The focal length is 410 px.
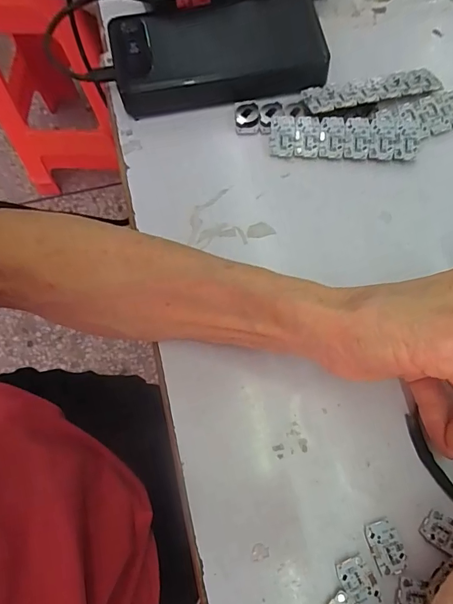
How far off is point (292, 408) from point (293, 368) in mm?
26

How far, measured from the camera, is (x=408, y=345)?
0.168 m

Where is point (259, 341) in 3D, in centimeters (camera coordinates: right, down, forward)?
(2.0, 2.6, 22.7)

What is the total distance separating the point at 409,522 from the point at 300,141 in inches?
10.71

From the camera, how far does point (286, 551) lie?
0.205 m

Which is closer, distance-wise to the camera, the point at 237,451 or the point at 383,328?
the point at 383,328

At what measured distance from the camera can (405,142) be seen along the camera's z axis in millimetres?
317

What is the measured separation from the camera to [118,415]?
492 millimetres

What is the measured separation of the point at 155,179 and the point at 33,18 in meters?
0.872

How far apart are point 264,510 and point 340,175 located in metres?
0.241

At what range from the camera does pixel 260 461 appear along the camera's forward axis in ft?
0.758

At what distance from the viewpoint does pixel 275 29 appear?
0.349m

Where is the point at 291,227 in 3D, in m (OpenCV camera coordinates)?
(0.049, -0.046, 0.308)

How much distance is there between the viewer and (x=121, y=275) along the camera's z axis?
0.243 meters

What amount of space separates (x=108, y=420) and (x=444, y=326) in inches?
16.58

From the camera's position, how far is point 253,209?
1.027 ft

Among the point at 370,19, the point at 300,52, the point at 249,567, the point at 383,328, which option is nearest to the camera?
the point at 383,328

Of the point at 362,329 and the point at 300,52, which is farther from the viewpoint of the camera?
the point at 300,52

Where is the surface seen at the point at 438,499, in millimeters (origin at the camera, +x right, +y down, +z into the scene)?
(125, 116, 207)

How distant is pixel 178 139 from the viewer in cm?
35.3

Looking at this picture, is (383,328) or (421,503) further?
(421,503)

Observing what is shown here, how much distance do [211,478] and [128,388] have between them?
29.1 cm

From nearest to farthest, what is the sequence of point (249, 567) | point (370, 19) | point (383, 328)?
point (383, 328)
point (249, 567)
point (370, 19)
